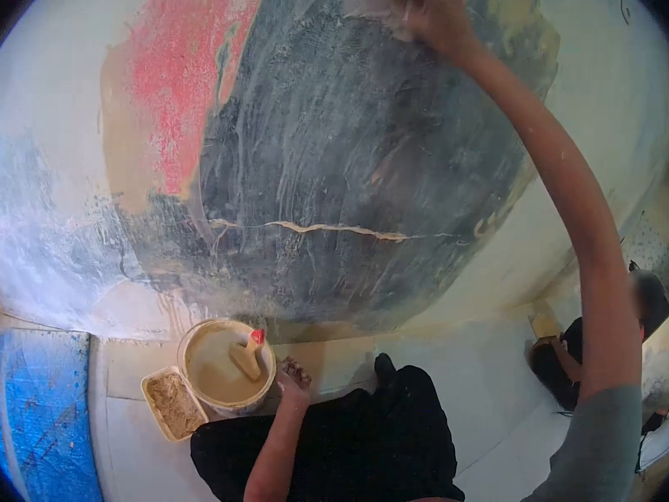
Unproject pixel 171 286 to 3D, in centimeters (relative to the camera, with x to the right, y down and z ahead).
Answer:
(-31.4, 6.6, 42.0)

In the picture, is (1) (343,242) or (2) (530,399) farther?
(2) (530,399)

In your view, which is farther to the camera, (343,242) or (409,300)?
(409,300)

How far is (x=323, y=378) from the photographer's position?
26.28 inches

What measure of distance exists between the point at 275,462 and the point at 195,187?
17.62 inches

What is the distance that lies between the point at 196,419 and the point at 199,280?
334 mm

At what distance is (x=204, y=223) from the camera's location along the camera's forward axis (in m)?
0.345

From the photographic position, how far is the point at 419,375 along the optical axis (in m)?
0.543

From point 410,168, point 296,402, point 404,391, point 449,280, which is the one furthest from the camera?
point 449,280

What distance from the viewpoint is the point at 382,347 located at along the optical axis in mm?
755

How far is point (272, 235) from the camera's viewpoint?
0.398 meters

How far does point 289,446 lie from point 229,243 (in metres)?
0.368

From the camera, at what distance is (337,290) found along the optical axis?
0.550 metres

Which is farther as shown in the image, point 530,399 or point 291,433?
point 530,399

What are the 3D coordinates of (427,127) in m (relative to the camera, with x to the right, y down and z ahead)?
(0.132, -0.178, 0.322)

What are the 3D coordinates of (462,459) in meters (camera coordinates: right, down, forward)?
(0.388, 0.630, 0.513)

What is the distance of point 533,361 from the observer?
31.61 inches

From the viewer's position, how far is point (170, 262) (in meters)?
0.375

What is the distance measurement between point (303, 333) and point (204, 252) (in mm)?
378

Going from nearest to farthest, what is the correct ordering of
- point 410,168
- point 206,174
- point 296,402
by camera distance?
1. point 206,174
2. point 410,168
3. point 296,402

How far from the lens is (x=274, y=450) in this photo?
0.334m

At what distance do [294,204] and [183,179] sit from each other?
6.43 inches

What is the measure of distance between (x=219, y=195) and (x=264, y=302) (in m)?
0.270
